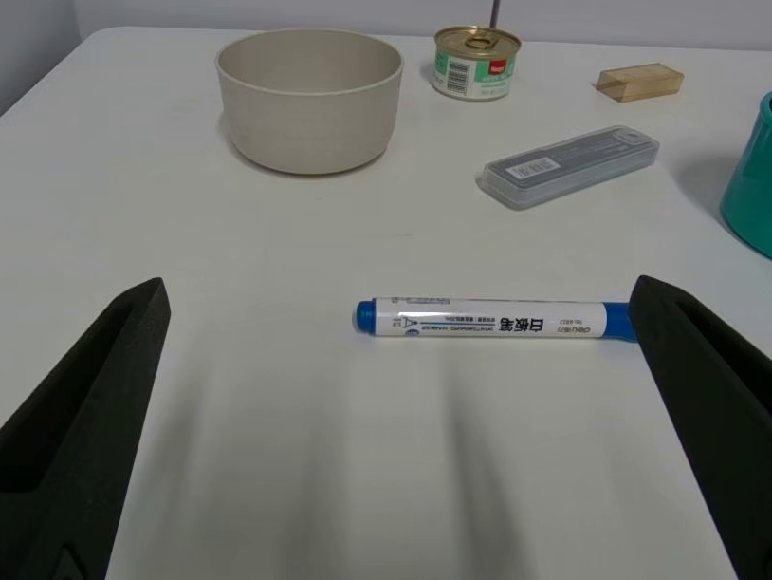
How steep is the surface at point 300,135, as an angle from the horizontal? Approximately 78°.
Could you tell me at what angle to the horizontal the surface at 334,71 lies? Approximately 78°.
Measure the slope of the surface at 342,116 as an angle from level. Approximately 80°.
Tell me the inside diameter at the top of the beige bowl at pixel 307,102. Approximately 0.104 metres.
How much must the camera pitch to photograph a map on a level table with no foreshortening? Approximately 52°.
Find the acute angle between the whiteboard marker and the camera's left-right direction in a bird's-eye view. Approximately 3°.
